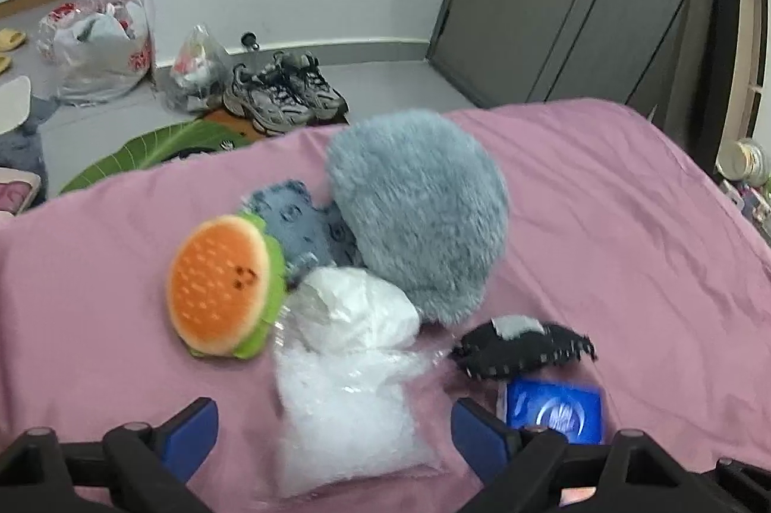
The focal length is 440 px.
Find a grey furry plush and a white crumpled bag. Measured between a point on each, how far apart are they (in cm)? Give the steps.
Grey furry plush: at (419, 212), depth ≈ 16.7 cm
White crumpled bag: at (360, 307), depth ≈ 17.5 cm
Gap in the image plane ≈ 4.3 cm
Depth gap = 17.5 - 16.7 = 0.8 cm
Total distance = √(gap in the image plane² + depth gap²) = √(4.3² + 0.8²) = 4.4 cm
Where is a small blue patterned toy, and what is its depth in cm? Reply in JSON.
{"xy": [301, 224], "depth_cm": 20.9}
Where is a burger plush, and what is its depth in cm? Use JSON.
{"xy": [223, 290], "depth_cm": 17.1}
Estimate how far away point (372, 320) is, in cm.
17.6
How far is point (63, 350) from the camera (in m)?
0.17
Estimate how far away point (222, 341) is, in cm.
17.1
